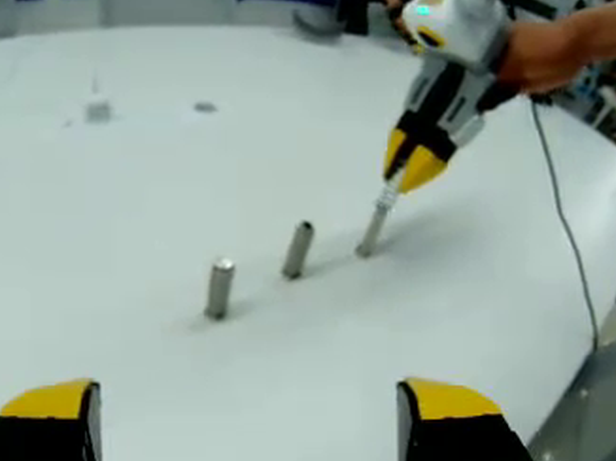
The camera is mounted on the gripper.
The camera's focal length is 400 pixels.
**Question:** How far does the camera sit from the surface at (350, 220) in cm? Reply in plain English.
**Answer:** I'd say 44.2 cm.

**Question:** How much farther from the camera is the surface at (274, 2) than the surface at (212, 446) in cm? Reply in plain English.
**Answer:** by 204.3 cm

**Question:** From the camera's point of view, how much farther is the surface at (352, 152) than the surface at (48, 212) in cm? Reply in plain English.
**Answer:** 24.3 cm farther.

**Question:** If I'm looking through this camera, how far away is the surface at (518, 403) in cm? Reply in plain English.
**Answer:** Approximately 29.7 cm.

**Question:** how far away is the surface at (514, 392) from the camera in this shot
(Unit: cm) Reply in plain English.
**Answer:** Close to 30.5 cm.

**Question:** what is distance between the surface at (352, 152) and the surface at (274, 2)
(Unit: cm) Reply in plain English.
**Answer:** The distance is about 216.6 cm.

